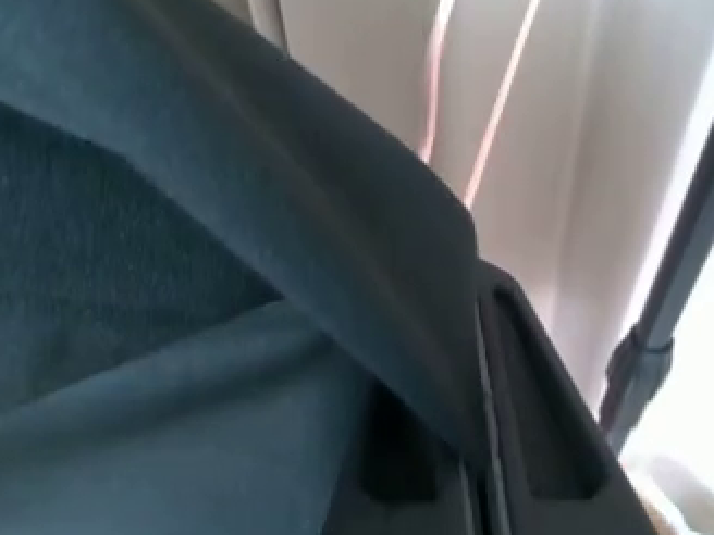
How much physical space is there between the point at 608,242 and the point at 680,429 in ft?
1.231

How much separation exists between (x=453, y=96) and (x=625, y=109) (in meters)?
0.165

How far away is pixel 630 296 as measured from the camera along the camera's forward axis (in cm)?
73.8

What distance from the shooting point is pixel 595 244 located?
0.764 meters

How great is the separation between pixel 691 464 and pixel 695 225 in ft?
2.640

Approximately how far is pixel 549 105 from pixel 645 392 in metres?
0.361

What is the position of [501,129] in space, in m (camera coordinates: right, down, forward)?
(0.147, -0.139, 0.709)

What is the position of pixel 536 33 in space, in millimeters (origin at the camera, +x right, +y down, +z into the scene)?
(159, -206, 621)

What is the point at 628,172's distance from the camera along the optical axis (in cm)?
65.4

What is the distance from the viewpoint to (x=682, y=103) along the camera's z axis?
0.557 m

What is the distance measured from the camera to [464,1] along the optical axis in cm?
60.4

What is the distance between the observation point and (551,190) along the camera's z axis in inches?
30.72

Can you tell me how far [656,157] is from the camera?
60.8 centimetres

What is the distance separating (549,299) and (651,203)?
283mm

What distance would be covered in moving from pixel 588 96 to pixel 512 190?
0.154m

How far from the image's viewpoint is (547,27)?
2.012 feet

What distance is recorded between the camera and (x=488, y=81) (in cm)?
66.8

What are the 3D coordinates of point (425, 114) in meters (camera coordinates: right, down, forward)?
(0.079, -0.171, 0.796)
